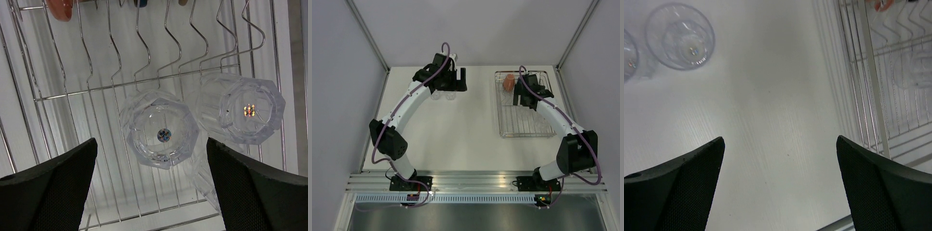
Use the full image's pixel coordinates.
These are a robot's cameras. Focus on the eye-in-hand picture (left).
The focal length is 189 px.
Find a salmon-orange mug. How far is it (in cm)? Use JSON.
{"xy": [61, 8], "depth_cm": 18.6}
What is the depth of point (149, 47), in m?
0.267
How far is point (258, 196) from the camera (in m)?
0.074
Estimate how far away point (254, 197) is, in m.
0.078
